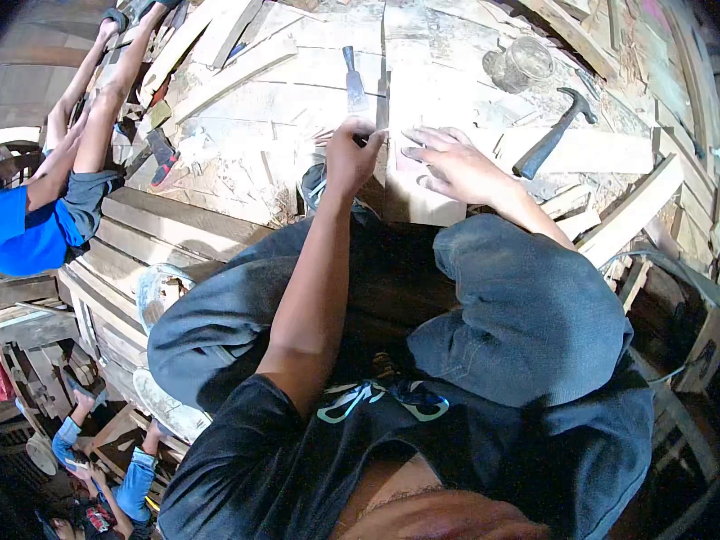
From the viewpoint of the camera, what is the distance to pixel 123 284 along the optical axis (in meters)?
0.680

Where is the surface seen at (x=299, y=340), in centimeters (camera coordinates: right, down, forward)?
(-7.3, 8.4, 31.7)

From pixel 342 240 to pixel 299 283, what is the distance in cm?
7.8

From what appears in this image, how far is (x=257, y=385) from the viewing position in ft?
0.825

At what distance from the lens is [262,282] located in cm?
36.2

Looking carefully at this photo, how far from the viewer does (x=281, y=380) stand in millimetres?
268

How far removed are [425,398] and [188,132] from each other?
2.700ft

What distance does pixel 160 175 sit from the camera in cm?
62.8

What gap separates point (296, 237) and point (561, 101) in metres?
0.716

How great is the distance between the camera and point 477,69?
0.473 meters

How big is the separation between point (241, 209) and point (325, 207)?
15.84 inches

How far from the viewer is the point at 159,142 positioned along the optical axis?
583 mm

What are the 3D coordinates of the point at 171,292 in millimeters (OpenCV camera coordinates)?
(-385, 48, 469)

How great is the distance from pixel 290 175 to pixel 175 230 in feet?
1.056

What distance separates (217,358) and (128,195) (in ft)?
2.461

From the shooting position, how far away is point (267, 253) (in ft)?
1.377

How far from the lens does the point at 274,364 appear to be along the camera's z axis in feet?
0.948

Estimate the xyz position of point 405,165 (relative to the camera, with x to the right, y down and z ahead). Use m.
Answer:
(0.074, -0.168, 0.420)
